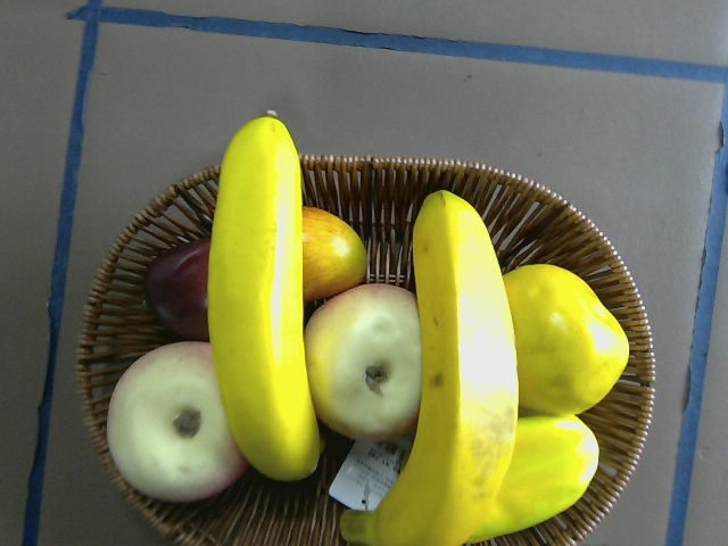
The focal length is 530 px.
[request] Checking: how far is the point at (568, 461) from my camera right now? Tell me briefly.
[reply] 259 millimetres from the camera.
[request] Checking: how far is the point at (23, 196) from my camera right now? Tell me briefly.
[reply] 341 millimetres from the camera.
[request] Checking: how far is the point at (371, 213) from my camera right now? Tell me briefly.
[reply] 312 millimetres from the camera.
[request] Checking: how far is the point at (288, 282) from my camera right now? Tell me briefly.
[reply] 234 millimetres from the camera.
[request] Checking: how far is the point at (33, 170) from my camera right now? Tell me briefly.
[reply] 341 millimetres from the camera.
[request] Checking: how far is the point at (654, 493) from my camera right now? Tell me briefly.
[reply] 321 millimetres from the camera.
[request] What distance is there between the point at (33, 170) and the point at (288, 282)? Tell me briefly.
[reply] Best guess: 222 millimetres.
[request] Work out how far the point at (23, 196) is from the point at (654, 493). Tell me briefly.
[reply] Best guess: 441 millimetres.
